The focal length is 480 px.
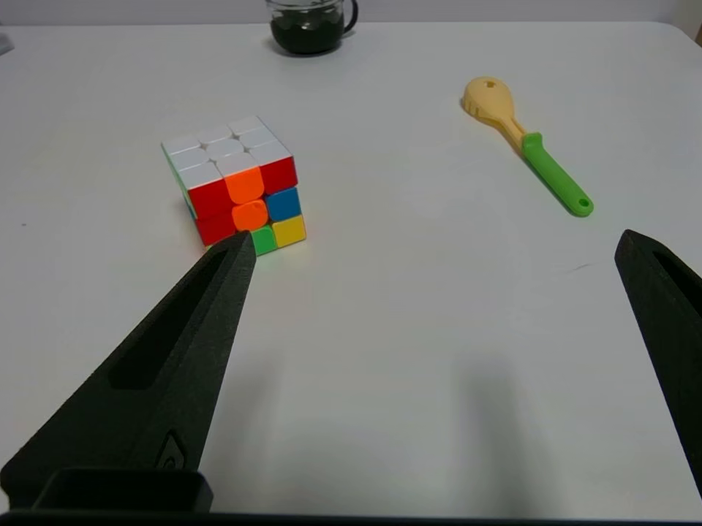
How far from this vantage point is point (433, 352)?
0.221m

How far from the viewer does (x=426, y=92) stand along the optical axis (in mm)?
423

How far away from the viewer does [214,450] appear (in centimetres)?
19.5

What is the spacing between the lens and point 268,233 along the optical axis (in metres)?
0.271

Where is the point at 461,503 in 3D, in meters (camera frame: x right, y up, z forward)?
(0.041, -0.089, 0.171)

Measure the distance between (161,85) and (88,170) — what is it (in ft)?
0.488

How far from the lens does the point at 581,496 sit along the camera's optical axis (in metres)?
0.168

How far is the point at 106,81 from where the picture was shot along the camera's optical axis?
481 mm

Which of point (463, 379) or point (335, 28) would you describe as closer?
point (463, 379)

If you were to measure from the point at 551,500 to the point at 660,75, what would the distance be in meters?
0.431

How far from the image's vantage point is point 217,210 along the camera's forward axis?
9.86 inches

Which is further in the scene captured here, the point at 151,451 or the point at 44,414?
the point at 44,414

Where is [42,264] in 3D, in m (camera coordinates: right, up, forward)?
(-0.176, -0.001, 0.287)

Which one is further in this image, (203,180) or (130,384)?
(203,180)

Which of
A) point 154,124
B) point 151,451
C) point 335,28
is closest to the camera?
point 151,451

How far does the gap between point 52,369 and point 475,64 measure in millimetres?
430

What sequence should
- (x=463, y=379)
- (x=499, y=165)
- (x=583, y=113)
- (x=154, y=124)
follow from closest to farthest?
1. (x=463, y=379)
2. (x=499, y=165)
3. (x=583, y=113)
4. (x=154, y=124)

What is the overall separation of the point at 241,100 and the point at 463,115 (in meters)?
0.197

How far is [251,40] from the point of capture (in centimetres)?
54.6

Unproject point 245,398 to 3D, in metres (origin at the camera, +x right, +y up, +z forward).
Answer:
(-0.046, -0.059, 0.211)

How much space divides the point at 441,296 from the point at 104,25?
0.598 meters

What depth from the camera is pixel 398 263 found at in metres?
0.265

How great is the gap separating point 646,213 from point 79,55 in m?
0.577
